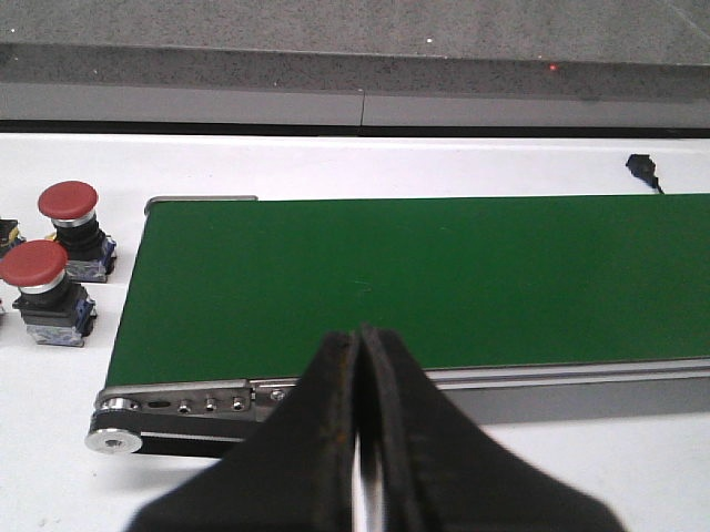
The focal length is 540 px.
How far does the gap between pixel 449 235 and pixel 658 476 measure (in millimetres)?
202

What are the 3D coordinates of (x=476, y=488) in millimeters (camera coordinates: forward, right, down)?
(62, 14, 28)

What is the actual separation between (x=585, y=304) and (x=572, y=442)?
0.301ft

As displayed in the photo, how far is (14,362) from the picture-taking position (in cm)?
37.1

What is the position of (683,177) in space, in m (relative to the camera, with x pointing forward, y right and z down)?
(0.579, 0.345, -0.067)

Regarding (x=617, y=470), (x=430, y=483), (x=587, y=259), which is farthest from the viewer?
(x=587, y=259)

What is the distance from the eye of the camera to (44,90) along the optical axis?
20.78 inches

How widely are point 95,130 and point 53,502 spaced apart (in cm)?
37.4

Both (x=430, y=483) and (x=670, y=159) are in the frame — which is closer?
(x=430, y=483)

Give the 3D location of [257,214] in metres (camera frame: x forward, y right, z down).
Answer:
(0.394, -0.071, -0.020)

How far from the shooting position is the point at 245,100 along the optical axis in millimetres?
553

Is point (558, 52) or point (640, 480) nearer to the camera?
point (640, 480)

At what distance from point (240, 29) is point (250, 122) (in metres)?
0.091

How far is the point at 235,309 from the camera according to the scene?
0.334 m

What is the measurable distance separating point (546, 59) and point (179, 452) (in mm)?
473

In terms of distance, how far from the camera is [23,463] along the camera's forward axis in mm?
326

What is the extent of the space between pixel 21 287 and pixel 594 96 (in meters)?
0.546

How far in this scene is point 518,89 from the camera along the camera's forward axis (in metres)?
0.563

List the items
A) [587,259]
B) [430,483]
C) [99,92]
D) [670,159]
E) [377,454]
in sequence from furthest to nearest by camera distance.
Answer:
[670,159], [99,92], [587,259], [377,454], [430,483]

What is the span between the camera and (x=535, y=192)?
54.5 cm

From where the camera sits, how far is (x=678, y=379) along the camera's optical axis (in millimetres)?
343

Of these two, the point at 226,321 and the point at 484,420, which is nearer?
the point at 226,321

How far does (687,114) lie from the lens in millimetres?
614
